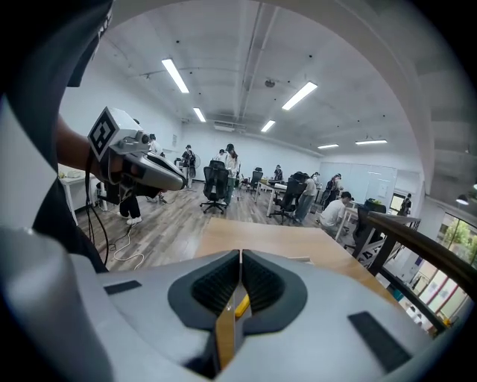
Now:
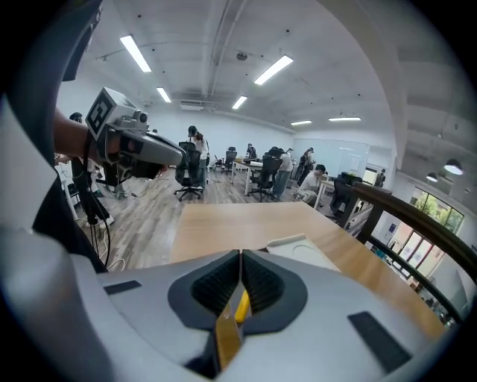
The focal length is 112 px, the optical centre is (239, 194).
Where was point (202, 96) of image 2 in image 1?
[234, 118]
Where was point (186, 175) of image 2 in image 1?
[213, 190]
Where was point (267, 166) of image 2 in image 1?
[291, 189]
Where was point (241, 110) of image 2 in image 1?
[269, 133]
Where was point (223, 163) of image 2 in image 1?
[248, 182]
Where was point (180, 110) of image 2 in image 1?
[214, 129]
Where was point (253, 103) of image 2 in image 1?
[281, 126]
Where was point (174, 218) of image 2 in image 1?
[197, 228]
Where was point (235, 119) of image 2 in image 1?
[263, 141]
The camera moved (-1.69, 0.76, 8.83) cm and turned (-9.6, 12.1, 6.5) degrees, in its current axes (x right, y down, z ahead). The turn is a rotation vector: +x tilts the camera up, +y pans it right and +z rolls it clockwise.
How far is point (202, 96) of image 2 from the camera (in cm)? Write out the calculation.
Same point in image 1: (234, 118)
Lens distortion: too large to triangulate
Depth by eye: about 371.6 cm
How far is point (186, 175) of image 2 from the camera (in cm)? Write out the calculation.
Same point in image 1: (213, 190)
Lens distortion: small
Corrected for the turn = (213, 190) rotated by (9.6, -12.1, -6.5) degrees = (184, 175)
Shift in x = 184 - 186 = -2 px, too small to triangulate
Depth by eye: about 202.3 cm
